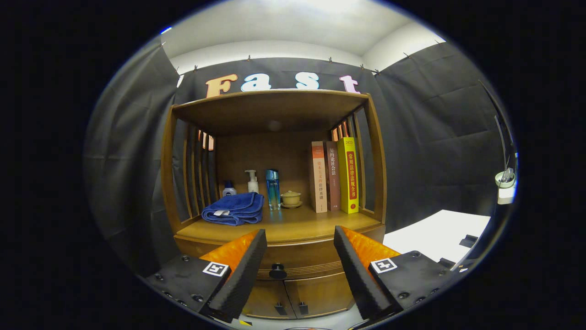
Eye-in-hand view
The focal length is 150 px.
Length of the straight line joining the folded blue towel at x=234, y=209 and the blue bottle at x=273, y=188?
Best guess: 9.2 inches.
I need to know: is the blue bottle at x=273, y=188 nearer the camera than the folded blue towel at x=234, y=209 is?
No.
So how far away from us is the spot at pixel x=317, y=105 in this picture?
Roughly 17.4 inches from the viewpoint.
